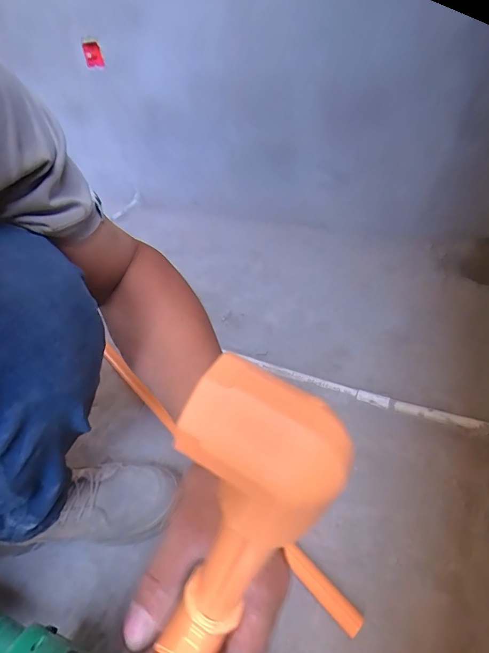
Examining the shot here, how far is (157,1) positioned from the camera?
1.13m

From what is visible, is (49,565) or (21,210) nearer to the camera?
(21,210)

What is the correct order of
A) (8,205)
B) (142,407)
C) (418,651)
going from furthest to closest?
(142,407), (418,651), (8,205)

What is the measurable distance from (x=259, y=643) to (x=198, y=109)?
4.706 feet

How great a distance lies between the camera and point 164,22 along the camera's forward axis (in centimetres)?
115.5

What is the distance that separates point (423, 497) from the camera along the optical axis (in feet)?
1.75

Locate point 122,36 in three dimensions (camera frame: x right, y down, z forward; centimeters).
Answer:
(-39.6, -94.1, 121.8)

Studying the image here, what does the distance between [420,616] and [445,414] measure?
284 mm

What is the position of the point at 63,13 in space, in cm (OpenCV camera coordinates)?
(-57.8, -99.8, 119.8)

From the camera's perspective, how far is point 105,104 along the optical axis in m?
1.32

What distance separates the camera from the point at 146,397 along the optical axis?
711mm

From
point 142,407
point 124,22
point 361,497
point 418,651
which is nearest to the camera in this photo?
point 418,651

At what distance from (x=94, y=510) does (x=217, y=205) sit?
1144 millimetres

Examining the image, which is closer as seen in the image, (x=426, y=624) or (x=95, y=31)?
(x=426, y=624)

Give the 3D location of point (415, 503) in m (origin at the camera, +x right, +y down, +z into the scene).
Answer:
(0.240, 0.248, 0.529)

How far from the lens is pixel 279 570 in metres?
0.22

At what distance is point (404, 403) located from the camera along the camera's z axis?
0.64 meters

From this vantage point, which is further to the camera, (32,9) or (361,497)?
(32,9)

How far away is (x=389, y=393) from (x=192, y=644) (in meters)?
0.54

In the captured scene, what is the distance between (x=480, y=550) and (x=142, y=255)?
0.54m

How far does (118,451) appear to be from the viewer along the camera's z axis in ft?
2.11

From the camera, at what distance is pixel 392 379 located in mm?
666

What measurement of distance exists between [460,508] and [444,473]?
50mm
